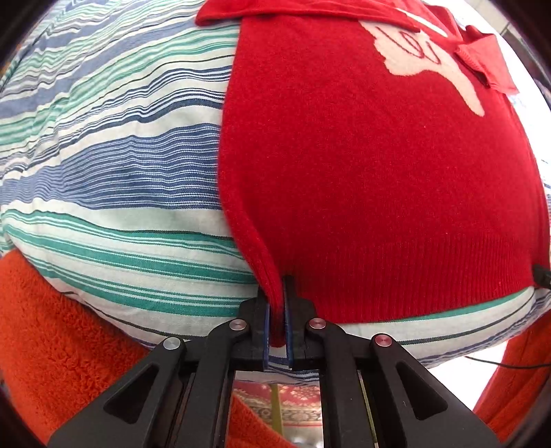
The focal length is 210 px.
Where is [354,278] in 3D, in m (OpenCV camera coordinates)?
(0.039, 0.025, 0.101)

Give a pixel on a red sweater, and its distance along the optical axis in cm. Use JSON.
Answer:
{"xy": [378, 165], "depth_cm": 10.3}

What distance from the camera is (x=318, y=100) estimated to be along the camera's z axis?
108 mm

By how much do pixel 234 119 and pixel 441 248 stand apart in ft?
0.47

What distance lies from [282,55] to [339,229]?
4.97 inches

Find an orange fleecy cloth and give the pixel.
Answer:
(69,344)

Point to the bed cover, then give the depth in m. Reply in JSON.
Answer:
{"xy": [120, 172], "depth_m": 0.106}

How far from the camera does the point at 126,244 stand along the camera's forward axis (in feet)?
0.32

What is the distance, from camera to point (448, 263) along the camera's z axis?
9.6 centimetres

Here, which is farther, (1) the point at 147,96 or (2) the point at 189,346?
(1) the point at 147,96

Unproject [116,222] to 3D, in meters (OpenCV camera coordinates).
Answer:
(-0.099, -0.005, 0.101)

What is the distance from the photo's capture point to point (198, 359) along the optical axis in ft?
0.20

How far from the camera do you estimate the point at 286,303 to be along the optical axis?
0.09m

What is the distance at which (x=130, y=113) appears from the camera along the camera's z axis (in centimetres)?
11.4

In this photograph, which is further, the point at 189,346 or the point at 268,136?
the point at 268,136

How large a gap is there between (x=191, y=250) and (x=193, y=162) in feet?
0.16

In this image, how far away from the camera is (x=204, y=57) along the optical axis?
0.387 feet

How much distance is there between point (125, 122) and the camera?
11.3 cm

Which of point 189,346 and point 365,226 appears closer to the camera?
point 189,346

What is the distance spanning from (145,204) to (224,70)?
106mm
